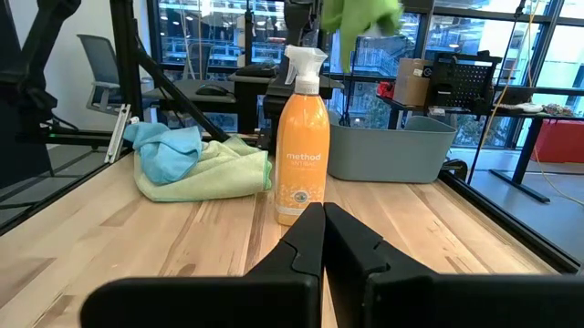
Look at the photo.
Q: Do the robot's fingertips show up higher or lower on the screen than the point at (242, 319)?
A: The robot's fingertips are higher in the 2D image.
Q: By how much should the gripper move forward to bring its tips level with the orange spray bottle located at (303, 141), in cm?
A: 29.2 centimeters or so.
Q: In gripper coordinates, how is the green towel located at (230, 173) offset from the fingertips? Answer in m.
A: It's 0.130 meters to the left, 0.144 meters down and 0.390 meters forward in the gripper's frame.
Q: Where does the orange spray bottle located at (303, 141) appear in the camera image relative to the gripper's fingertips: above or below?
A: The orange spray bottle located at (303, 141) appears above the gripper's fingertips in the camera image.
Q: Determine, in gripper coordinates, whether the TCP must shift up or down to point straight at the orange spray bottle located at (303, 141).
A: The gripper should go down.
